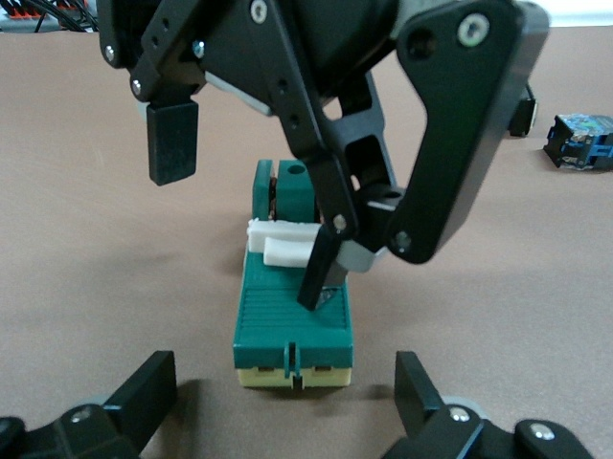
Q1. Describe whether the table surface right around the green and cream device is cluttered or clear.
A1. Mostly clear

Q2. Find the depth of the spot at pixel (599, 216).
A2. 9.4 inches

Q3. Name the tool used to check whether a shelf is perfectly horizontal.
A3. A spirit level

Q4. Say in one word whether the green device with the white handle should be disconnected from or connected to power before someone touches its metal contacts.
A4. Disconnected

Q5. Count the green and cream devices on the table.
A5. Just one

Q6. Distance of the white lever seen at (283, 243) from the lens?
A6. 5.8 inches

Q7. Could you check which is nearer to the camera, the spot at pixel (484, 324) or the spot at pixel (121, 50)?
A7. The spot at pixel (121, 50)

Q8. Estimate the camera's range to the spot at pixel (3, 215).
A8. 9.3 inches

